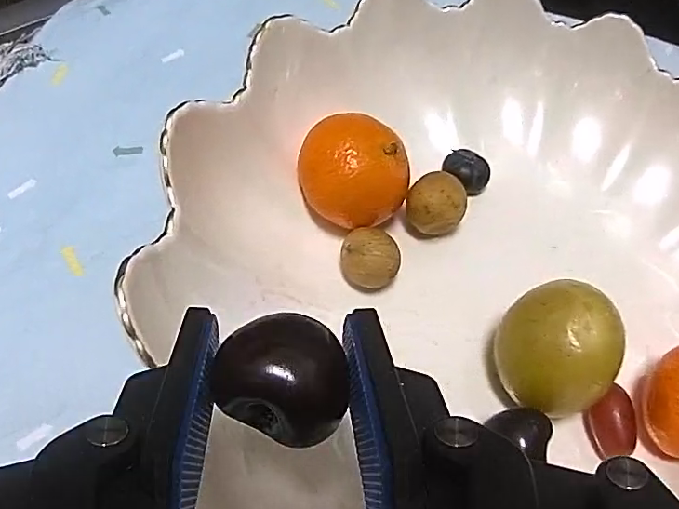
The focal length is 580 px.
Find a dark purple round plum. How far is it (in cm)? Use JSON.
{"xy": [281, 377], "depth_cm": 10.3}
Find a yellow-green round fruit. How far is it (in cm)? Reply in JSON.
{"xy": [560, 345], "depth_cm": 16.1}
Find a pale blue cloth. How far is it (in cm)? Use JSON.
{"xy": [63, 198], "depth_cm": 24.4}
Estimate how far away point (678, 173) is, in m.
0.224
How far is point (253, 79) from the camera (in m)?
0.214
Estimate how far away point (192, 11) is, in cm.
33.5
